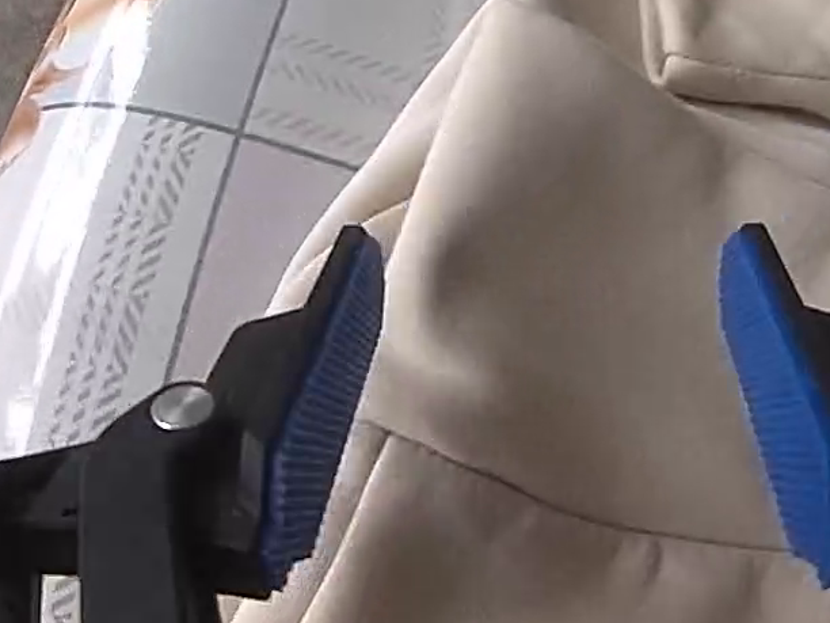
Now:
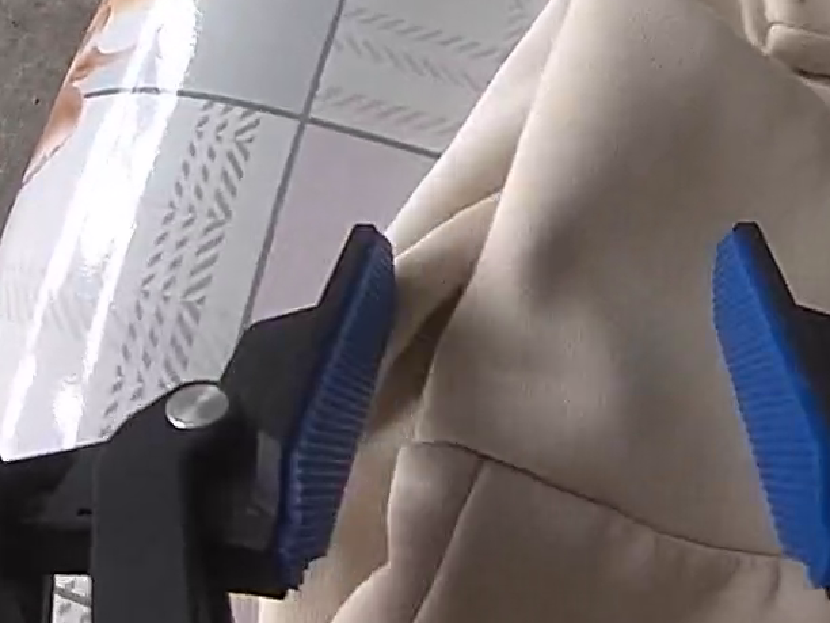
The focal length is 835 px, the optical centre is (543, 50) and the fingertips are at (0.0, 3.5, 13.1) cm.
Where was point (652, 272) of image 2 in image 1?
[546, 278]
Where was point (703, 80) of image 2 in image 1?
[596, 108]
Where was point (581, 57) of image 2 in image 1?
[483, 86]
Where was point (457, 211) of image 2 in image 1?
[368, 218]
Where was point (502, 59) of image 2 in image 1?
[417, 84]
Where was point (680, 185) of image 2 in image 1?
[573, 202]
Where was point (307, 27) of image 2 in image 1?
[244, 50]
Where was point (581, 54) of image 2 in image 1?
[483, 83]
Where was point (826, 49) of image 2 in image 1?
[719, 79]
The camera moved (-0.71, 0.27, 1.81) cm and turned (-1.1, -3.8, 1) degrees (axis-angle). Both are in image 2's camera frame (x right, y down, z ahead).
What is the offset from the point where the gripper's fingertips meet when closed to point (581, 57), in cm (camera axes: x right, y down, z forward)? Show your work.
In image 1: (483, 86)
Lens distortion: small
Without the rotation = (483, 86) rotated by (1.1, 3.8, -1) degrees = (539, 70)
Shift in x = 539 - 581 = -42 px
Pixels from centre = 539 - 543 = -4 px
Depth = (focal length * move right - pixels from centre * move ahead) / shift = (835 * (-0.71) - (-4) * 1.81) / (-42) = (-592.85 - (-7.24)) / (-42) = -585.61 / (-42) = 13.9 cm
Right of the camera = (x - centre x) * depth / focal length = (581 - 543) * 13.9 / 835 = 0.6 cm
Down from the camera = (y - centre y) * depth / focal length = (57 - 50) * 13.9 / 835 = 0.1 cm
From the fingertips = (right, down, depth) - fingertips = (0.6, 0.1, 13.9) - (0.0, 3.5, 13.1) = (0.6, -3.4, 0.8) cm
Would closing now pinch that exact spot? no
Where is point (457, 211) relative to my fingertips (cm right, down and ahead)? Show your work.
In image 1: (368, 218)
Lens distortion: too large to triangulate
Depth ≈ 13.8 cm
Right of the camera = (x - centre x) * depth / focal length = (457 - 543) * 13.8 / 835 = -1.4 cm
Down from the camera = (y - centre y) * depth / focal length = (211 - 50) * 13.8 / 835 = 2.7 cm
From the fingertips = (right, down, depth) - fingertips = (-1.4, 2.7, 13.8) - (0.0, 3.5, 13.1) = (-1.4, -0.8, 0.7) cm
Would closing now pinch that exact spot? maybe
